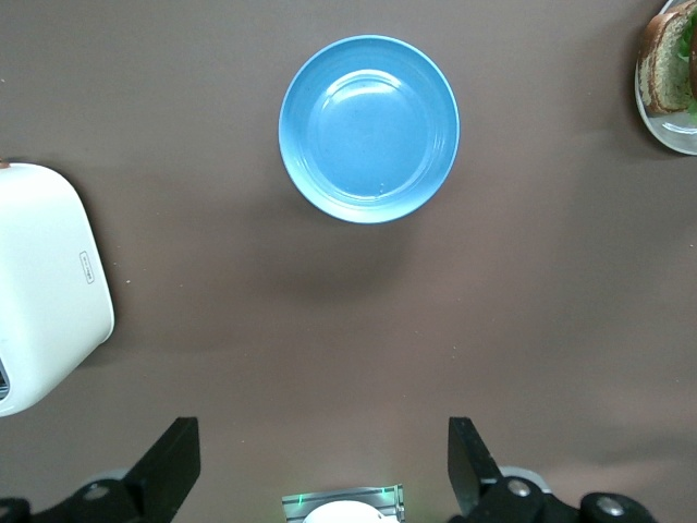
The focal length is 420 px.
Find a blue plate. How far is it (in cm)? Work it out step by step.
Location: (368, 124)
Opposite edges: (369, 36), (369, 222)
Size in the image = 222 - 36 = 186 px
Real size ≈ 19.6 cm
Distance from the camera = focal length · real size / size in the image = 420 · 19.6 / 186 = 44.3 cm
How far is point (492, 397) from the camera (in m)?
0.625
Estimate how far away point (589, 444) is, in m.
0.665
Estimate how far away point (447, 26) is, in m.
0.449
